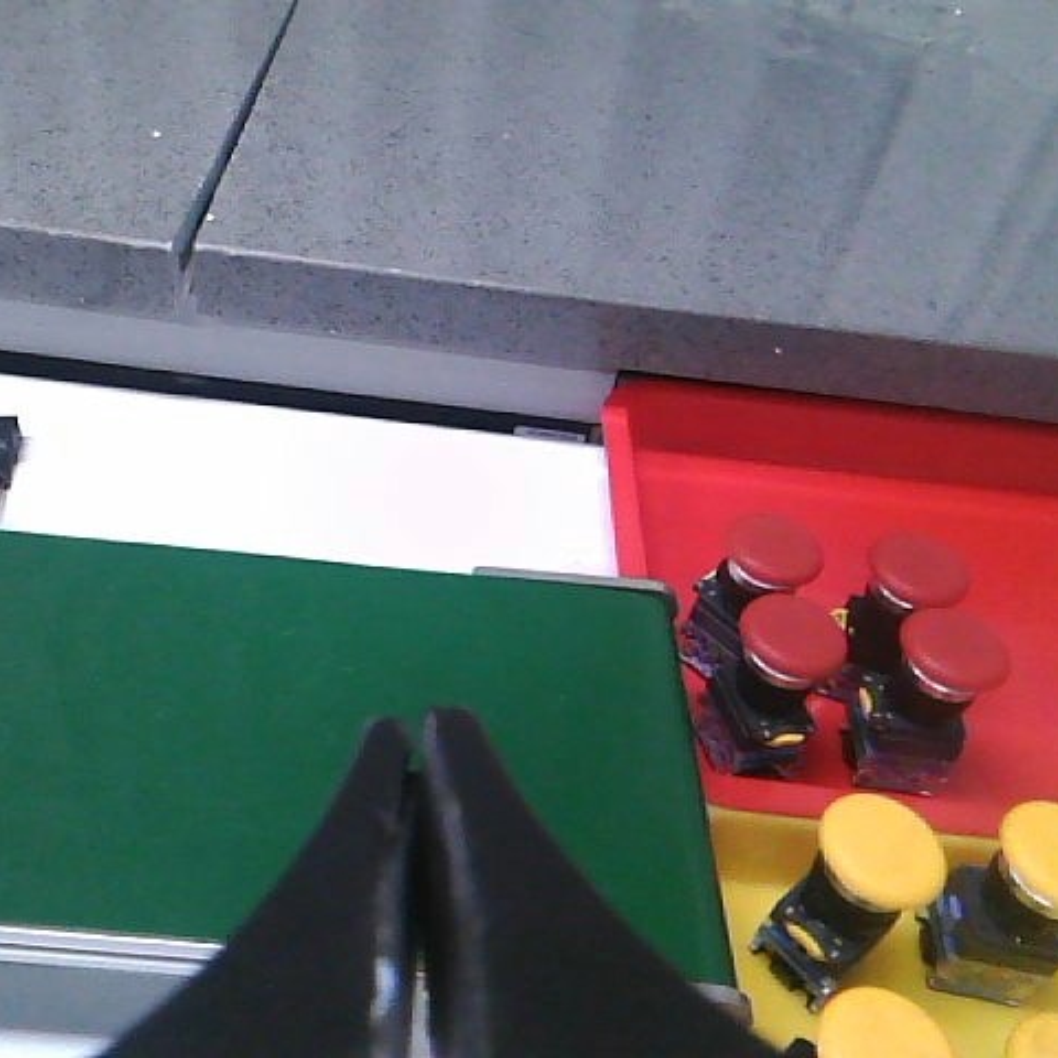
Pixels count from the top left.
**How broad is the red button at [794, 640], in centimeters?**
~3.6 cm

